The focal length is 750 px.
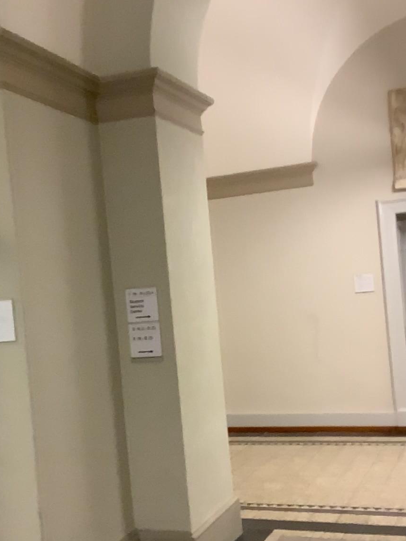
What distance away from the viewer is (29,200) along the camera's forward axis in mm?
3879

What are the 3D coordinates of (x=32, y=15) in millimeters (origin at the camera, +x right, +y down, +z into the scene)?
(-906, -1353, 4038)

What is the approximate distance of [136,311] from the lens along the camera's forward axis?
14.6ft

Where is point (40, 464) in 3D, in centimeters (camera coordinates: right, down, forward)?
(-81, 96, 368)

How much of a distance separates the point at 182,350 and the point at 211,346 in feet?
1.13

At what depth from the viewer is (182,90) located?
15.4 ft

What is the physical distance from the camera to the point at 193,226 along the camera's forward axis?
4958 millimetres

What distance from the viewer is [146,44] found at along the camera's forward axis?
14.8 feet

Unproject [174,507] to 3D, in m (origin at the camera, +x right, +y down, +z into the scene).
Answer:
(-0.17, 1.43, 4.50)

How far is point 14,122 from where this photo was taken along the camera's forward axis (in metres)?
3.84

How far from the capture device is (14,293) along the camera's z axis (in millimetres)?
3750

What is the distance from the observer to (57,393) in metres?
3.88

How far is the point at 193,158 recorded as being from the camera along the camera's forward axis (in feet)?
16.1

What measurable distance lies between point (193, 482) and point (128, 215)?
5.51ft
